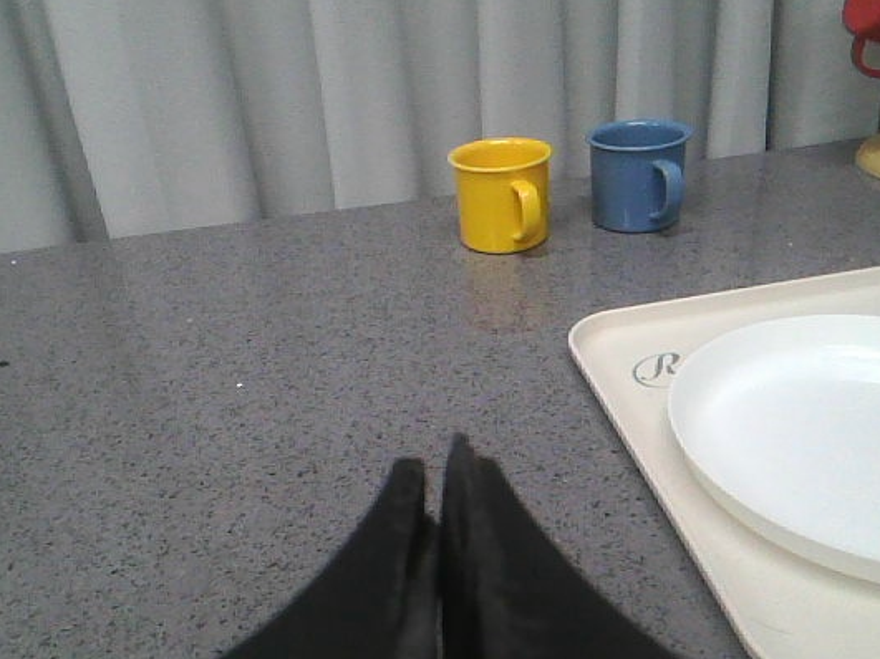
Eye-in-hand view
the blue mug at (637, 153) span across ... 3 inches
